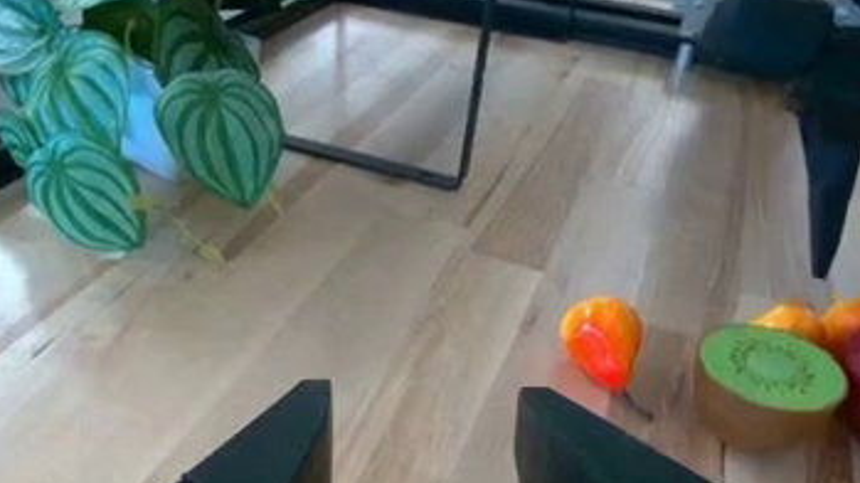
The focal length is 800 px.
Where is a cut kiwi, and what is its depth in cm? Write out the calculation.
Position in the image: (770, 378)
Edges: (696, 388), (846, 388)
Span in the image = 846 − 696 = 150 px
Real span ≈ 5.0 cm
Distance = focal length × real span / span in the image = 800 × 5.0 / 150 = 26.7 cm
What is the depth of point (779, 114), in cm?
58.4
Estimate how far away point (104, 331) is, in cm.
32.9
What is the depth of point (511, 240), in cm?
41.1
